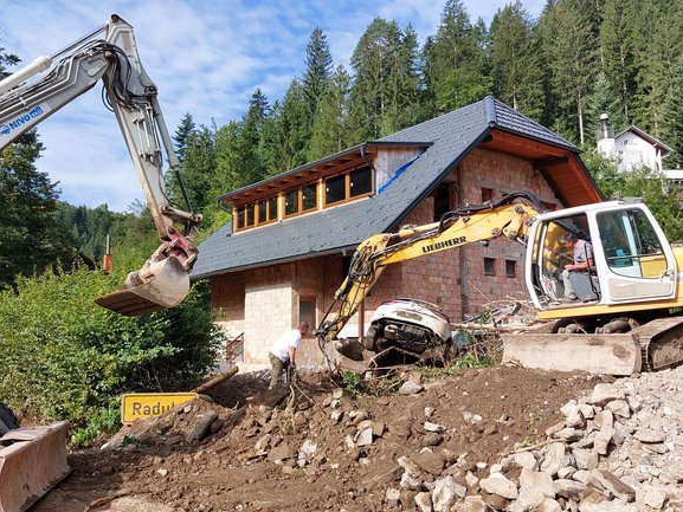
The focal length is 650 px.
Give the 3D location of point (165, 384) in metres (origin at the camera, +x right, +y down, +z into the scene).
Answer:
(-3.32, 2.43, 12.11)

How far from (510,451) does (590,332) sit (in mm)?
3504

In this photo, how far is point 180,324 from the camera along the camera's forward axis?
40.1 feet

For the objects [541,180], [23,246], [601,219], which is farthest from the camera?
[23,246]

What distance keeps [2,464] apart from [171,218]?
351cm

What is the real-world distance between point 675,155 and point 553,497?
178ft

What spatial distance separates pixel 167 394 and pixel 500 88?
62.0 meters

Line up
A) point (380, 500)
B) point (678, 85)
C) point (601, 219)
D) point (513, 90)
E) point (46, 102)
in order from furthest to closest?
point (513, 90) → point (678, 85) → point (601, 219) → point (46, 102) → point (380, 500)

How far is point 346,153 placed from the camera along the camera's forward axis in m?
18.3

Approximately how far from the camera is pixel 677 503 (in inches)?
238

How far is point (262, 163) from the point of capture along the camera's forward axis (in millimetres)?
53136

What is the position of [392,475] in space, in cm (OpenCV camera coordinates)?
(55, 239, 716)

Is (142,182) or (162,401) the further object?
(162,401)

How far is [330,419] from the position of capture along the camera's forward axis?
889 centimetres

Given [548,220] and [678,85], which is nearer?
[548,220]

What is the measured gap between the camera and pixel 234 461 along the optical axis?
844 cm

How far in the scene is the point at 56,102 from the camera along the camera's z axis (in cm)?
825

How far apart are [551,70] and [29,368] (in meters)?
65.7

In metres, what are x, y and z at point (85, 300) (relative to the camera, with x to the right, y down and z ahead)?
(-4.54, 0.80, 11.31)

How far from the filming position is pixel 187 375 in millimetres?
12488

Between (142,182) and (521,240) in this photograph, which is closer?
(142,182)

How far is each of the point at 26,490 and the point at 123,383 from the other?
458 cm

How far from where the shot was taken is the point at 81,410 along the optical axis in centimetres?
1084
